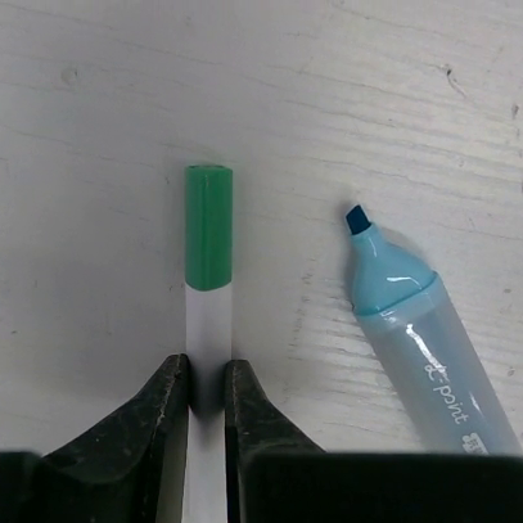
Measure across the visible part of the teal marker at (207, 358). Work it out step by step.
Actual span ≈ 1.2 cm
Edge pixels: (189, 358), (230, 358)
Apparent span = 230 − 189 = 41 px
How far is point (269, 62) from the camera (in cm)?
12.1
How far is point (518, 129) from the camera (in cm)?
12.3
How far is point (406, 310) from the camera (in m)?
0.129
